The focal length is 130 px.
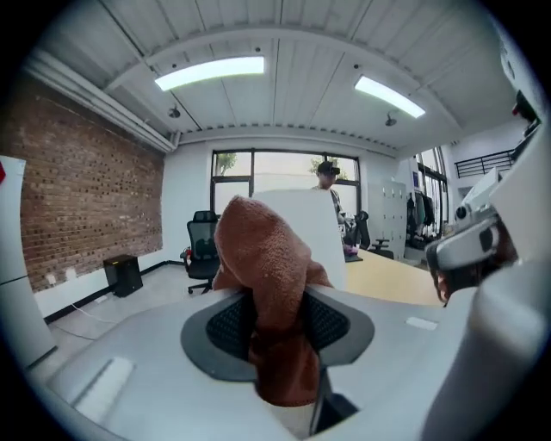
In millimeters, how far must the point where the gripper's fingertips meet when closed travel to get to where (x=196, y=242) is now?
1920

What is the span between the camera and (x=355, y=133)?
91.59 inches

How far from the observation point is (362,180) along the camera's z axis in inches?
108.27

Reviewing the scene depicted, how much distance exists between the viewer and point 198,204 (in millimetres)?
2449

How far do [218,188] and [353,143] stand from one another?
324.4cm

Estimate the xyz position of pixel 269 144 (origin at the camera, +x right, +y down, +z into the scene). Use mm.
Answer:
(-125, -1616, 2576)

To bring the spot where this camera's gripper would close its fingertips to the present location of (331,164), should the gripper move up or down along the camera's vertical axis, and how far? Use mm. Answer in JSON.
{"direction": "up", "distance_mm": 566}

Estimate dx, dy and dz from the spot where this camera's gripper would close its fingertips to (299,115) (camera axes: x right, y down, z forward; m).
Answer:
(0.427, -1.970, 1.909)

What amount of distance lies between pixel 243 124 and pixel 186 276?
121.87 inches

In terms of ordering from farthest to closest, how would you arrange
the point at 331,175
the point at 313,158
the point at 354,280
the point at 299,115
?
the point at 313,158
the point at 299,115
the point at 331,175
the point at 354,280

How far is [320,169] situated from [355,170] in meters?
2.49

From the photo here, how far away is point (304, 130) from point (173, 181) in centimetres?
302.7

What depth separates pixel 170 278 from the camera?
1780 millimetres

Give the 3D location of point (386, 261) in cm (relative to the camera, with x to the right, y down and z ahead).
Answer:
(82.1, 31.6, 77.1)

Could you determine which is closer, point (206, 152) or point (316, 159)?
point (206, 152)

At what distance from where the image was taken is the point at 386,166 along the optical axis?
2.63 m

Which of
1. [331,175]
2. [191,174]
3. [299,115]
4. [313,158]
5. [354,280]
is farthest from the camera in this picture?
[313,158]

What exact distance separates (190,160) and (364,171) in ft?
13.12

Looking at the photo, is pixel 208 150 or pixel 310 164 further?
pixel 310 164

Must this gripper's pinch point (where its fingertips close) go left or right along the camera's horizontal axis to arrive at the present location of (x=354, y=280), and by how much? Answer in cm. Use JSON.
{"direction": "right", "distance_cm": 40.5}

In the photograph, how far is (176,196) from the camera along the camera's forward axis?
7.842ft

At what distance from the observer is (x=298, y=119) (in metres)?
2.12

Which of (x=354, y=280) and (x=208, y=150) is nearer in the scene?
(x=354, y=280)

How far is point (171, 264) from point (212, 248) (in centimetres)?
156.1

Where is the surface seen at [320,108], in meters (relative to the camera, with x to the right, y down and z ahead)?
(0.775, -1.901, 1.778)

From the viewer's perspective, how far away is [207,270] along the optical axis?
1382mm

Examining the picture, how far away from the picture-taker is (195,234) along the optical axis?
64.88 inches
